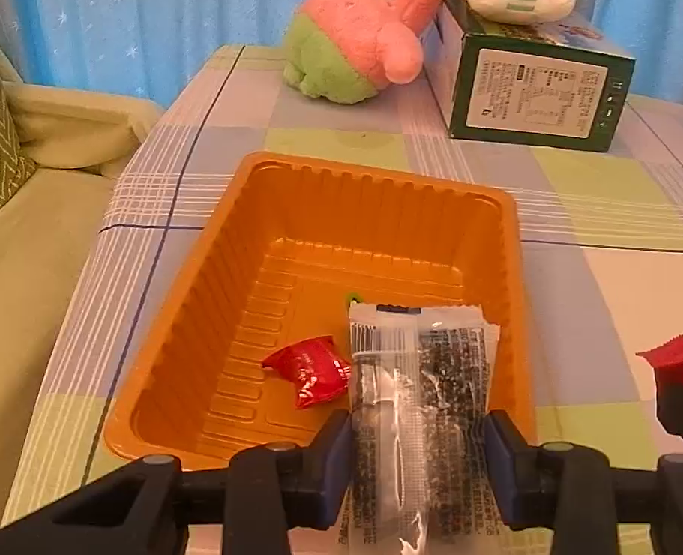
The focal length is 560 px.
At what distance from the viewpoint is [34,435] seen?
31.5 centimetres

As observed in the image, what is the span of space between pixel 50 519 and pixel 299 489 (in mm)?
46

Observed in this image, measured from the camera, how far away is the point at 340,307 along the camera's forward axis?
41.1 cm

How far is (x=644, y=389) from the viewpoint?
36.3 centimetres

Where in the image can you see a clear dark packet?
(418,405)

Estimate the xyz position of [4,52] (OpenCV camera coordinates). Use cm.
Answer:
(-86.1, -55.1, 113.1)

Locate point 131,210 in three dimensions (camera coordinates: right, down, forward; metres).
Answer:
(-0.191, -0.060, 0.479)

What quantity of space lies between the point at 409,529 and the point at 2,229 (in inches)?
43.32

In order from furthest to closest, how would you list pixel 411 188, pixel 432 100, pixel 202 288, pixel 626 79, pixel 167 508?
1. pixel 432 100
2. pixel 626 79
3. pixel 411 188
4. pixel 202 288
5. pixel 167 508

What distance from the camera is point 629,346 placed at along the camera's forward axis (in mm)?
394

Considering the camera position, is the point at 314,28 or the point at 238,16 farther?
the point at 238,16

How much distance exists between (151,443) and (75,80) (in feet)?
3.997

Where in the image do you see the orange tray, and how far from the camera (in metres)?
[257,231], 0.429 metres

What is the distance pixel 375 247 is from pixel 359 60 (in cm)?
25.8

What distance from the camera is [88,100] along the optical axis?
1048 mm

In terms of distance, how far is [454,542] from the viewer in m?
0.136

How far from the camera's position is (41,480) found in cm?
29.1

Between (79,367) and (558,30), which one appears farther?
(558,30)

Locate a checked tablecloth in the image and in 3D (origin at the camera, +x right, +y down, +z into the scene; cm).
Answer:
(624, 291), at (24.3, 1.2, 43.9)

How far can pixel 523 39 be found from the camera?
526mm
